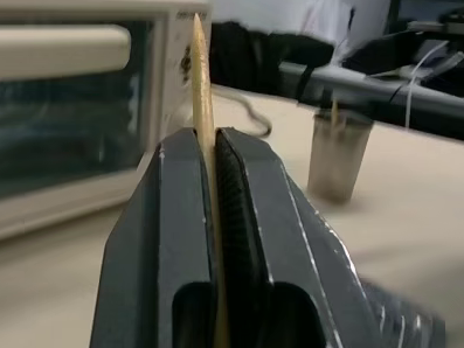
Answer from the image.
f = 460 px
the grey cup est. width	52 millimetres.
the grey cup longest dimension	98 millimetres.
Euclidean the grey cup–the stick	400 millimetres.
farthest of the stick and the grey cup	The grey cup.
